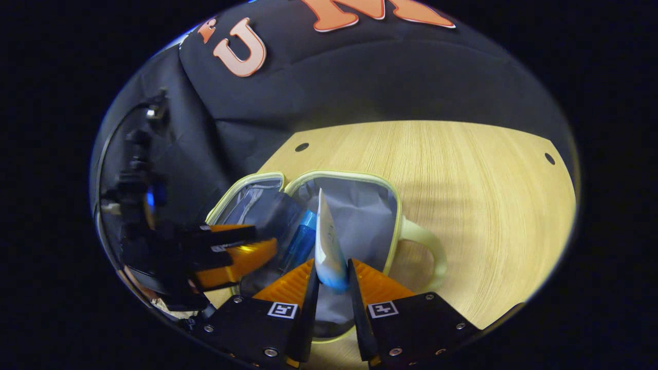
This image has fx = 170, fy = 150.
Input: Quick one: how much further out is the spot at pixel (302, 181) than the spot at pixel (444, 292)? Use millimetres.
Output: roughly 150 millimetres
Input: I'd like the distance from the camera to the spot at pixel (400, 243). Use millimetres.
Output: roughly 208 millimetres
Input: For this photo, is the spot at pixel (308, 166) or the spot at pixel (451, 205) closer to the camera?
Output: the spot at pixel (451, 205)
Input: Quick one: the spot at pixel (456, 122) nearer the lens than the spot at pixel (308, 239)? (yes/no)
Output: no
Input: Between the spot at pixel (444, 292) and the spot at pixel (451, 205), what's the distance? Use millimetres.
Output: roughly 155 millimetres
